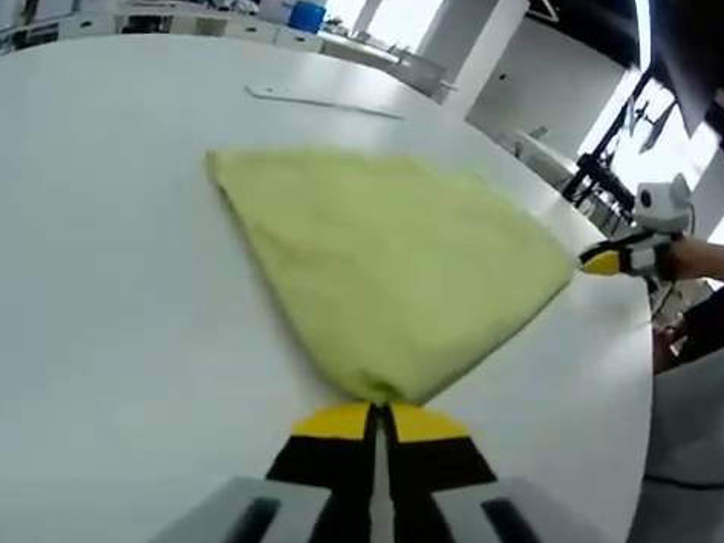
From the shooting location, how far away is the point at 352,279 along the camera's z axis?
176 millimetres

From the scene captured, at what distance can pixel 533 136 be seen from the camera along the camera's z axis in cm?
290.9

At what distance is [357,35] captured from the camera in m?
4.44

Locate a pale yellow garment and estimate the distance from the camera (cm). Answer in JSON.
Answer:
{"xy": [386, 256], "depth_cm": 19.7}

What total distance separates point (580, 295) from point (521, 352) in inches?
7.42

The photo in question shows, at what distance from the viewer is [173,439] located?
9.0 centimetres

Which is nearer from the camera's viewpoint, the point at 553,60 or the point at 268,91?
the point at 268,91

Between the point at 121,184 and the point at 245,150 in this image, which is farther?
the point at 245,150

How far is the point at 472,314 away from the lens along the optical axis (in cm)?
19.6

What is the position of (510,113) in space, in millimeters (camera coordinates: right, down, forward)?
(2379, -2562, 4381)

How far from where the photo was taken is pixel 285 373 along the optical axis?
0.426 feet

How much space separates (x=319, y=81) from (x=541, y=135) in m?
3.27

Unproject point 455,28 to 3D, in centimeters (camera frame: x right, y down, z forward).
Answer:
(128.2, -346.7, 348.7)

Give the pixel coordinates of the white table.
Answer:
[60,294]

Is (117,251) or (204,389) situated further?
(117,251)

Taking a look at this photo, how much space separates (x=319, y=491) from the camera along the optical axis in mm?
62

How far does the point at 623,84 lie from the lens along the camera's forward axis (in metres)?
2.95

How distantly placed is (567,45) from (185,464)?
5876mm

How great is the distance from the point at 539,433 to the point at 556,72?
18.234ft
